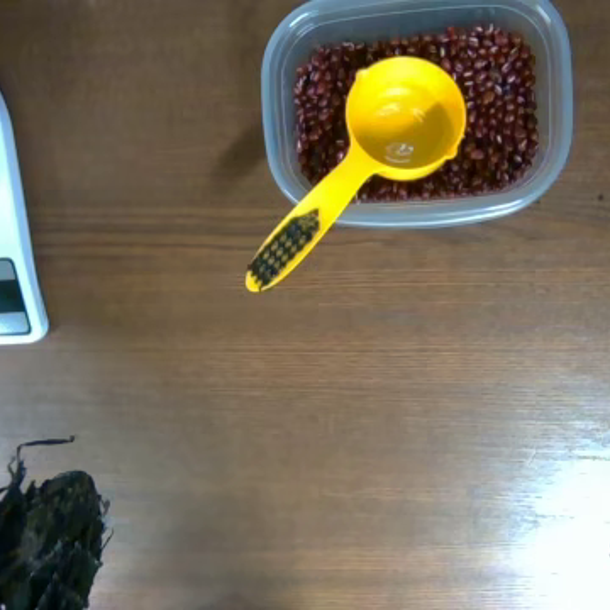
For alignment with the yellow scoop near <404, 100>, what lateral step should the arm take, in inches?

right 0.7

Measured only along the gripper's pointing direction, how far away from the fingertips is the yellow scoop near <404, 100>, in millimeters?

251

